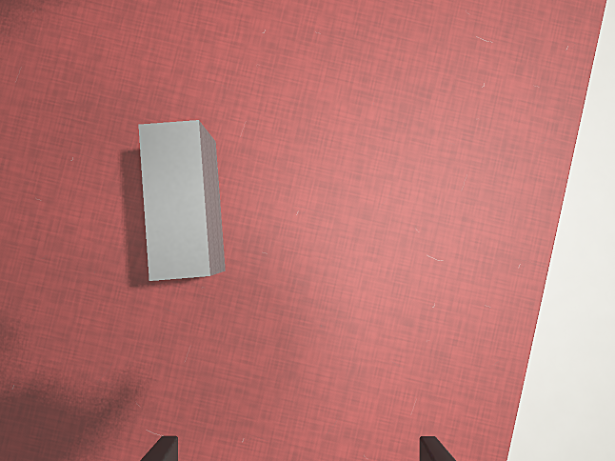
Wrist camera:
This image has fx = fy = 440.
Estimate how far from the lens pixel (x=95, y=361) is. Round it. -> 39 centimetres
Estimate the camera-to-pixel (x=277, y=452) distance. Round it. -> 39 centimetres
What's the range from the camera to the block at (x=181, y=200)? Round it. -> 32 centimetres
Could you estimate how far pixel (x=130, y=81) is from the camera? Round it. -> 39 centimetres
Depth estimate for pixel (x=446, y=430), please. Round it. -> 39 centimetres
